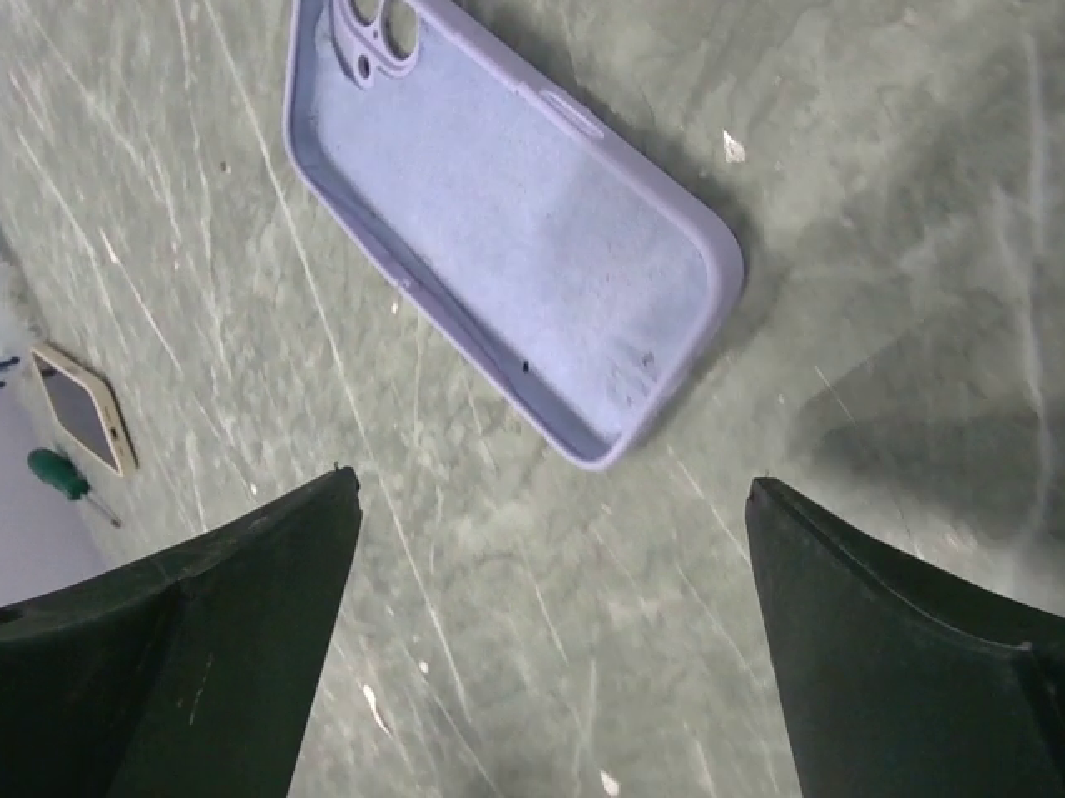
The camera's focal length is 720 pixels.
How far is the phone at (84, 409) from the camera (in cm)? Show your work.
Real span ≈ 9.3 cm
Edges: (62, 353), (108, 468)
Span in the image = √((108 - 62)² + (468 - 353)²) = 124 px
Distance from the camera = focal length · real span / span in the image = 720 · 9.3 / 124 = 54.0 cm
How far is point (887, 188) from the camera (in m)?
0.126
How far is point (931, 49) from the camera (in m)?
0.115
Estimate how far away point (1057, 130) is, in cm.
10.8
